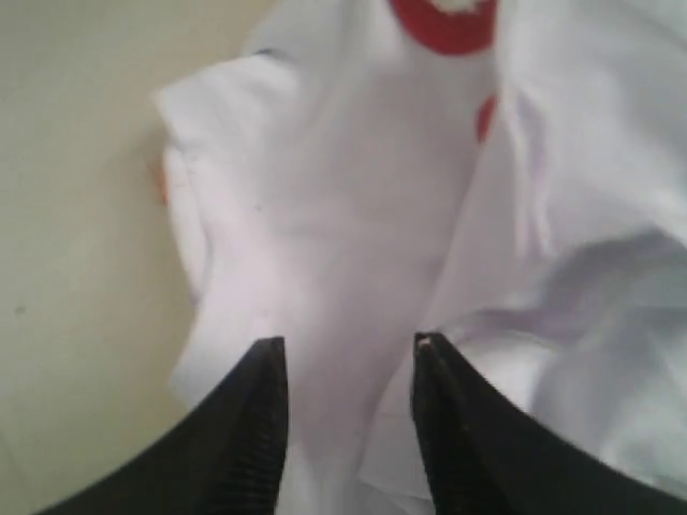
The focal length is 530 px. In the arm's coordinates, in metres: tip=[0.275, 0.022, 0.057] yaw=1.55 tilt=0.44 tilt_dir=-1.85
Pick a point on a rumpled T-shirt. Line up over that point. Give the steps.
Rumpled T-shirt: at (354, 215)
Where the gripper would land: (437, 272)
Offset right in the picture: about -0.033 m
Offset up in the picture: about 0.017 m
Picture right, in the arm's axes = (cos(yaw), sin(yaw)) = (cos(1.55), sin(1.55)) = (0.021, 1.000)
Picture up, in the arm's axes = (-sin(yaw), cos(yaw)) = (-1.000, 0.021)
Move = offset right * picture right + offset up * picture up = -0.033 * (0.021, 1.000) + 0.017 * (-1.000, 0.021) = (-0.018, -0.033) m
Target = tip + move = (0.275, 0.022) + (-0.018, -0.033) = (0.257, -0.011) m
Length of the move = sqrt((-0.018)^2 + (-0.033)^2) = 0.038 m
Lined up already (within 0.02 m)? 0.038 >= 0.02, so no
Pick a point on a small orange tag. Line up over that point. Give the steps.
Small orange tag: at (161, 185)
Where the gripper would land: (437, 272)
Offset right in the picture: about -0.130 m
Offset up in the picture: about 0.022 m
Picture right, in the arm's axes = (cos(yaw), sin(yaw)) = (cos(1.55), sin(1.55)) = (0.021, 1.000)
Picture up, in the arm's axes = (-sin(yaw), cos(yaw)) = (-1.000, 0.021)
Move = offset right * picture right + offset up * picture up = -0.130 * (0.021, 1.000) + 0.022 * (-1.000, 0.021) = (-0.025, -0.130) m
Target = tip + move = (0.275, 0.022) + (-0.025, -0.130) = (0.250, -0.108) m
Length of the move = sqrt((-0.025)^2 + (-0.130)^2) = 0.132 m
Lined up already (within 0.02 m)? 0.132 >= 0.02, so no
